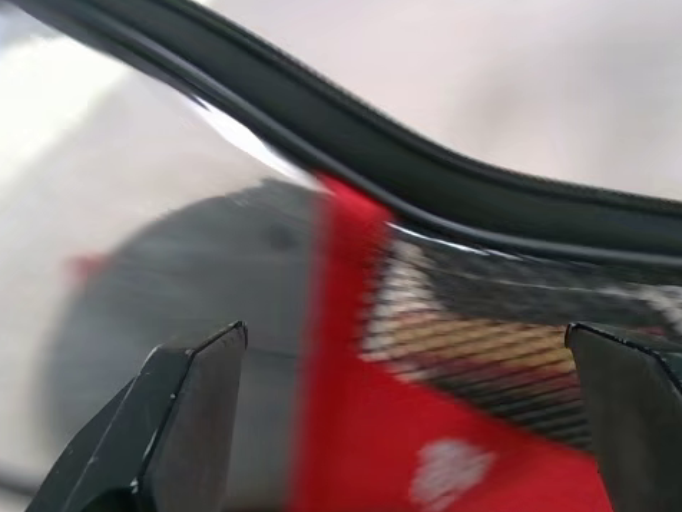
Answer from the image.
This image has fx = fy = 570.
The distance between the lens and point (609, 416) is 8.6 cm.
From where the picture was taken, point (603, 458) is about 8.8 cm away.
The distance between the lens and point (131, 412) is 6.8 cm.
